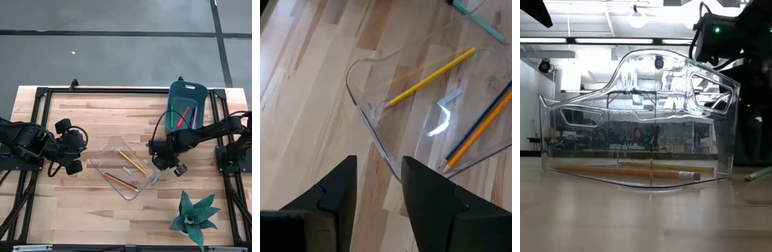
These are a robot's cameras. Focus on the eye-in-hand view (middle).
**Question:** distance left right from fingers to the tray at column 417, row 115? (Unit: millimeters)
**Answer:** 74mm to the right

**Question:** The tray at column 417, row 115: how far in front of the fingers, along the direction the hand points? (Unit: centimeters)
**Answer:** 24.2cm

